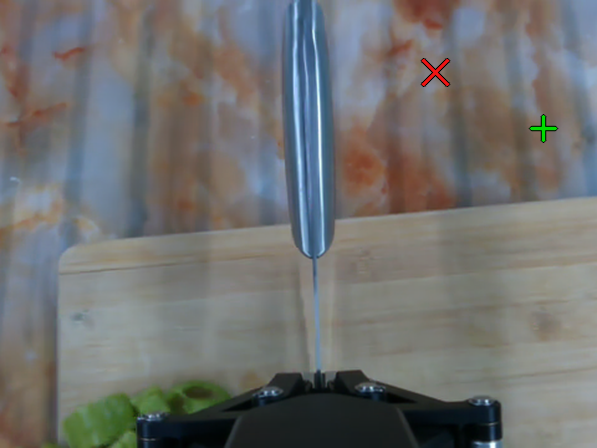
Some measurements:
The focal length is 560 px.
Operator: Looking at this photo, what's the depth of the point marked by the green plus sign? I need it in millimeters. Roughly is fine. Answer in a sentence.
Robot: The z-distance from the camera to the point marked by the green plus sign is 350 mm.
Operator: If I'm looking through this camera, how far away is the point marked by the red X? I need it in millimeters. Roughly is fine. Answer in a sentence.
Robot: The point marked by the red X is at a depth of 363 mm.
